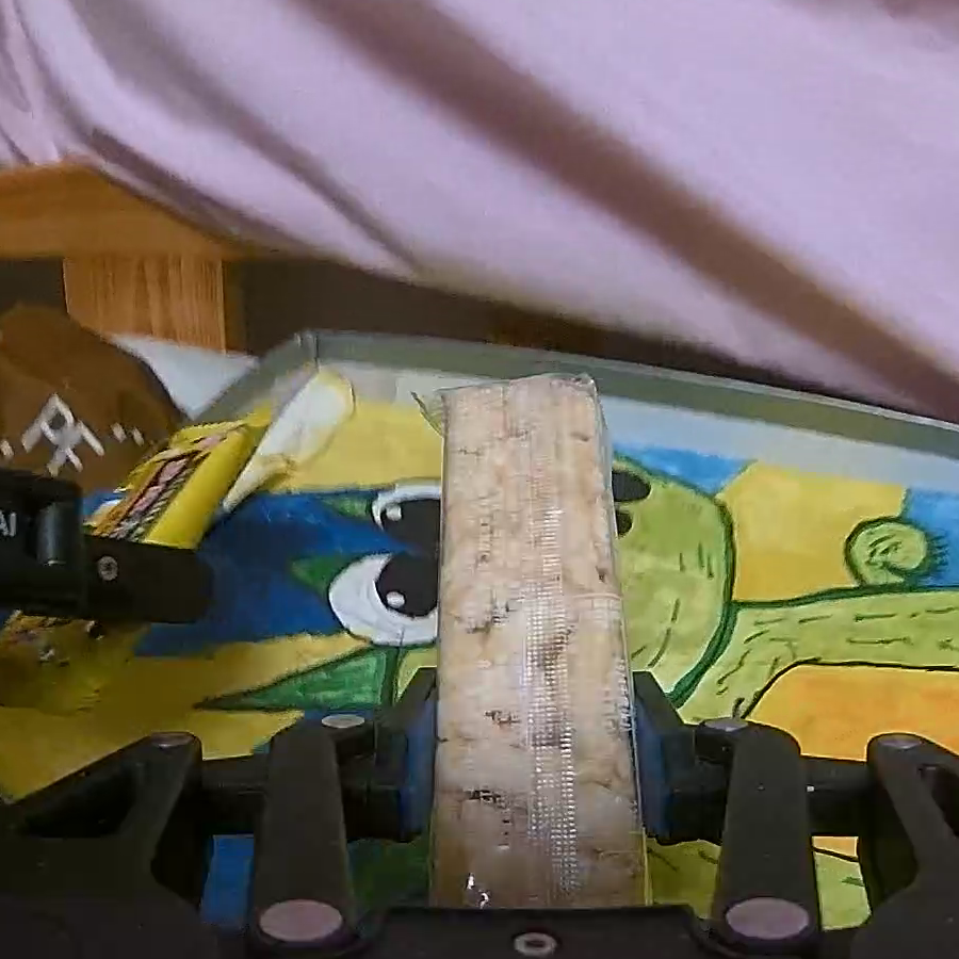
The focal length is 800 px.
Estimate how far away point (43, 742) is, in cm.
19.3
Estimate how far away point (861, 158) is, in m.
0.283
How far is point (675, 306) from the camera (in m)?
0.314
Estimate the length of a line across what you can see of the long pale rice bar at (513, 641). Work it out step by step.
True size ≈ 3.1 cm
Opposite edges: (439, 641), (623, 641)
Size in pixels = 623 - 439 = 184 px
